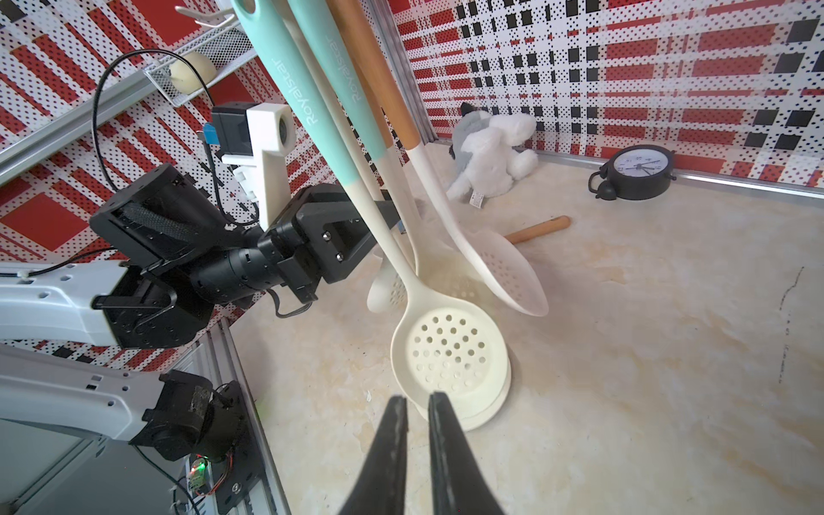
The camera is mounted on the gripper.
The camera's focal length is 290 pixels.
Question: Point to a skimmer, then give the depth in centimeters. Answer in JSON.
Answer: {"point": [449, 355], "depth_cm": 27.3}

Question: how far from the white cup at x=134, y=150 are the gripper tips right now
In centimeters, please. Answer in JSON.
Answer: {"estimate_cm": null}

